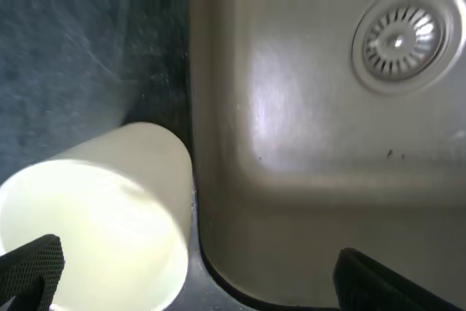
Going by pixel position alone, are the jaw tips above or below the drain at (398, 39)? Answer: below
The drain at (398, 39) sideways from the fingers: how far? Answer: 21.1 cm right
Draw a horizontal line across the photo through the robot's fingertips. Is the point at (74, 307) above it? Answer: no
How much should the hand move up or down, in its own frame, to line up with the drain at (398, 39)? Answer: 4.6 cm up
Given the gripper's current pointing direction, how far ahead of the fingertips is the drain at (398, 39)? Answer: ~26.2 cm
